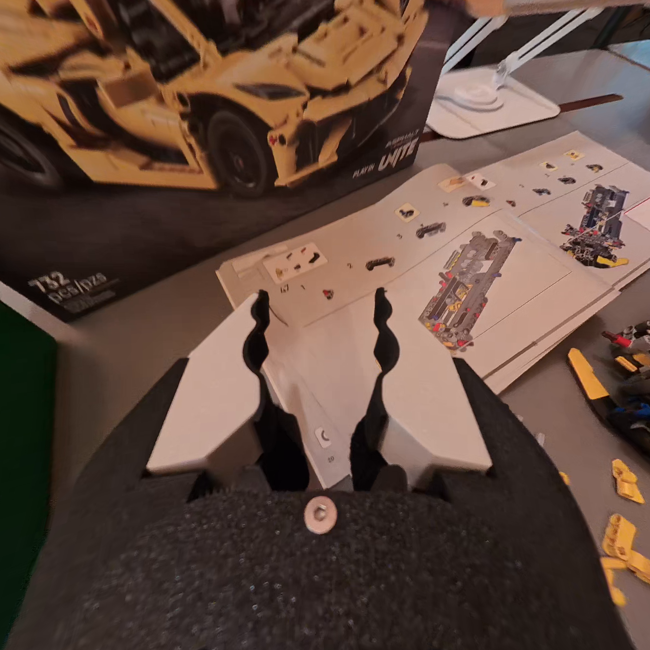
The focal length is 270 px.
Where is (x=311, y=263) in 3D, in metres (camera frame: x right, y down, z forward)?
(-0.012, -0.056, 0.248)

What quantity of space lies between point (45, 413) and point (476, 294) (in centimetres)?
31.2

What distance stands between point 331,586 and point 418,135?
370 mm

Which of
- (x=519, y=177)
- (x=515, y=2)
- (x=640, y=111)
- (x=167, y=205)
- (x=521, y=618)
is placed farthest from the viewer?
(x=640, y=111)

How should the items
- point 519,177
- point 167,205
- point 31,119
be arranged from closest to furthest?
point 31,119 → point 167,205 → point 519,177

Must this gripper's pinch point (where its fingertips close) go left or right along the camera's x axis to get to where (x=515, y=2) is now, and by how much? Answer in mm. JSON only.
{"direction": "right", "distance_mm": 175}

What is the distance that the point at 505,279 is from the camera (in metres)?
0.219

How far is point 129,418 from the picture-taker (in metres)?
0.072

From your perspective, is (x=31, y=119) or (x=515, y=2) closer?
(x=31, y=119)

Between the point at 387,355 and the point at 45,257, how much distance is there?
0.211 meters

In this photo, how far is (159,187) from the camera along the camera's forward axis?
178 mm

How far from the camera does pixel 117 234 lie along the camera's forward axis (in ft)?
0.599

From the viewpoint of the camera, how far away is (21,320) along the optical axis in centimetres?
17.1

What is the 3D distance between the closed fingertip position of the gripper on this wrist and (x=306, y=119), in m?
0.152

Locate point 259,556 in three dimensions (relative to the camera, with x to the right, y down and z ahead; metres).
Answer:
(-0.011, 0.038, 0.045)

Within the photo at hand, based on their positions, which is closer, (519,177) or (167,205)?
(167,205)

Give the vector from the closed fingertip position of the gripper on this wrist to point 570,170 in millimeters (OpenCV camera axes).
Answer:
(304, -177, 185)

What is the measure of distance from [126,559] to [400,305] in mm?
215

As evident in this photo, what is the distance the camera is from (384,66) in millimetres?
216

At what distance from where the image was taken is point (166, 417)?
0.236 feet

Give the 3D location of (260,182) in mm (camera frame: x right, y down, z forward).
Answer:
(-53, -116, 221)

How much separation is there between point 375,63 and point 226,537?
0.293 m

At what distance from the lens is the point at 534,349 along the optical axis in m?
0.198

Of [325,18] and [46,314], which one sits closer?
[325,18]

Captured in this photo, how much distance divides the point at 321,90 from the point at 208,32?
0.273ft

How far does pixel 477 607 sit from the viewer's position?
0.040 m

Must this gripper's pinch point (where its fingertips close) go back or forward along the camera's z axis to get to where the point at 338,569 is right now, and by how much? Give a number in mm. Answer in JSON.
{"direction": "back", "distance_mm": 109}
